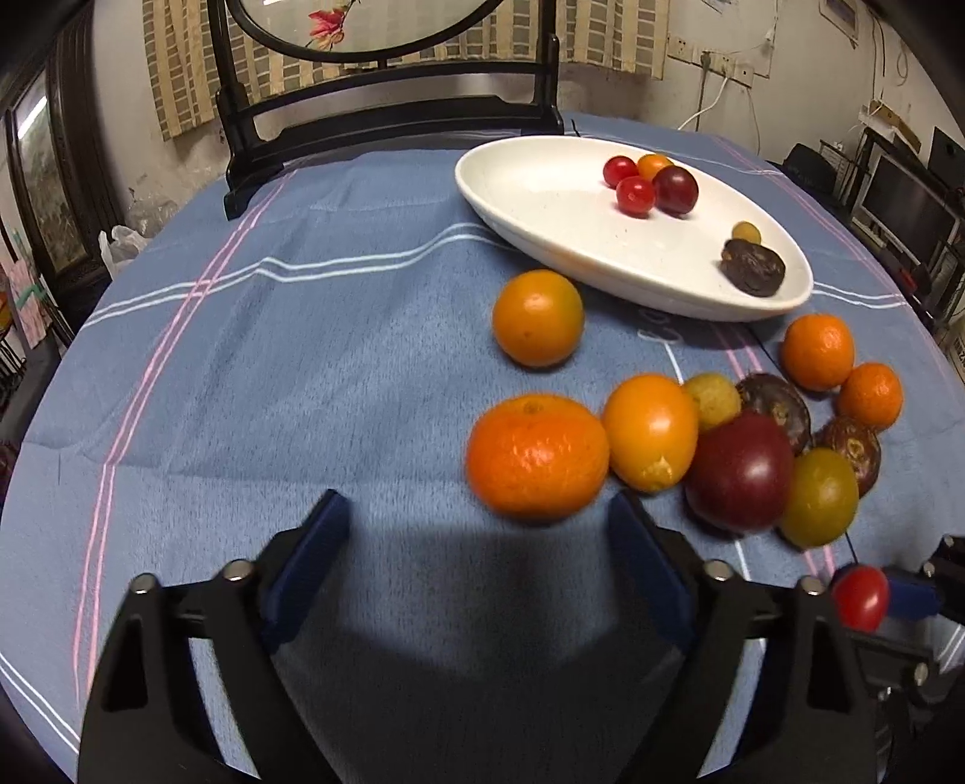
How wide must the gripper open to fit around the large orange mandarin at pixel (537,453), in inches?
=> 1.6 inches
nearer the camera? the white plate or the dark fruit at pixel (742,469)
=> the dark fruit
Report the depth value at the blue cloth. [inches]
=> 3.5 inches
